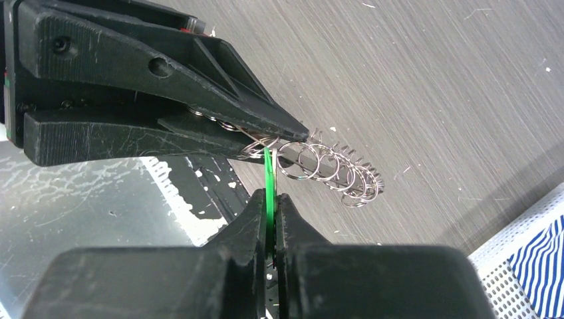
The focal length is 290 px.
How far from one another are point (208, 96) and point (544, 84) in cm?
67.9

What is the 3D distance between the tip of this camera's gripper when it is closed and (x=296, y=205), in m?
0.38

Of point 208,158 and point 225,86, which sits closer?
point 225,86

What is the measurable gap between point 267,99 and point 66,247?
0.54 m

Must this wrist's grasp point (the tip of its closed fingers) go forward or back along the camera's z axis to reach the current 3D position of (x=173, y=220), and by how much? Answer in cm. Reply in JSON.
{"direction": "forward", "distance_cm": 36.2}

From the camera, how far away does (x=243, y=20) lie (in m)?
0.53

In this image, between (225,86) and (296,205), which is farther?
(296,205)

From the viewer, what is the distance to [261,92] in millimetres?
165

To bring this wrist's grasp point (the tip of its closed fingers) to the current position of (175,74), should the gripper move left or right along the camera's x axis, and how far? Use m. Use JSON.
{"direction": "left", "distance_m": 0.041}

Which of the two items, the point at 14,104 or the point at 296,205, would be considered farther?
the point at 296,205

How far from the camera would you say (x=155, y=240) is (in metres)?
0.51

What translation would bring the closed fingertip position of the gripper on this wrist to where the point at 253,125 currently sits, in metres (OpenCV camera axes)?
(-0.010, -0.037, -0.005)

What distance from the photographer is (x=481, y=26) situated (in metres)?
0.54

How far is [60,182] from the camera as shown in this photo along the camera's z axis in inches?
19.95

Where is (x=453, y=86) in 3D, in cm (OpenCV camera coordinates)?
(32.6, -14.4, 53.3)

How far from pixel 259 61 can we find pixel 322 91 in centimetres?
12.8

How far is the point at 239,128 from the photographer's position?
154 millimetres

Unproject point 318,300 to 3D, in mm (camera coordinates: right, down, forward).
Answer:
(4, 15, 31)

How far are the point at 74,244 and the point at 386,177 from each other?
570mm

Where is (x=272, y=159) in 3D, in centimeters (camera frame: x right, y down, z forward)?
(-0.2, -0.1, 11.5)

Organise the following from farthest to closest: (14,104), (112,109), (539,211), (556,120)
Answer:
(556,120) → (539,211) → (112,109) → (14,104)

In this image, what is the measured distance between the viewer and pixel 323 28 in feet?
1.74

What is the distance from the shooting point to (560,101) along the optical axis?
0.54 m

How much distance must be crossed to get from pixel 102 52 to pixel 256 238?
9.0cm

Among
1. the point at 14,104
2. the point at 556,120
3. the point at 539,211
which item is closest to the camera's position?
the point at 14,104

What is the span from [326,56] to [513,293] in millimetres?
549

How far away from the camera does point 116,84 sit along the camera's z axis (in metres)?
0.12
